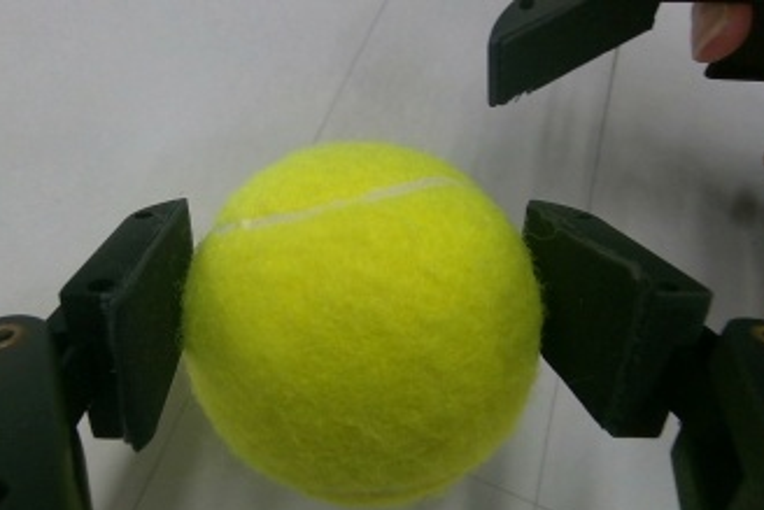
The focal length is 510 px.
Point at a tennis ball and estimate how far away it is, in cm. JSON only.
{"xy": [362, 315], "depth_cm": 7.3}
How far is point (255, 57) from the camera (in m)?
0.161
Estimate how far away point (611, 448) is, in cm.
14.4
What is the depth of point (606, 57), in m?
0.204
